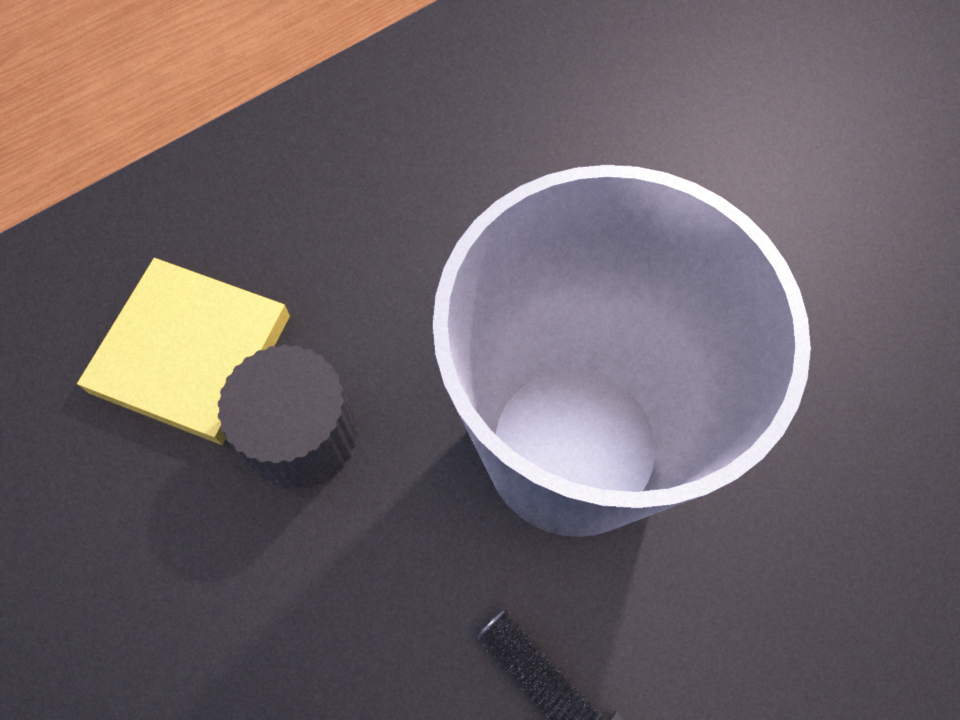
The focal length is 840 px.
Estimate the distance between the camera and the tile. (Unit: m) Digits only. 0.260
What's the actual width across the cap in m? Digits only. 0.043
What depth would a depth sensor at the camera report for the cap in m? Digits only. 0.229
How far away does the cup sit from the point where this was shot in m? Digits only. 0.244
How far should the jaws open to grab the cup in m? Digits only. 0.077
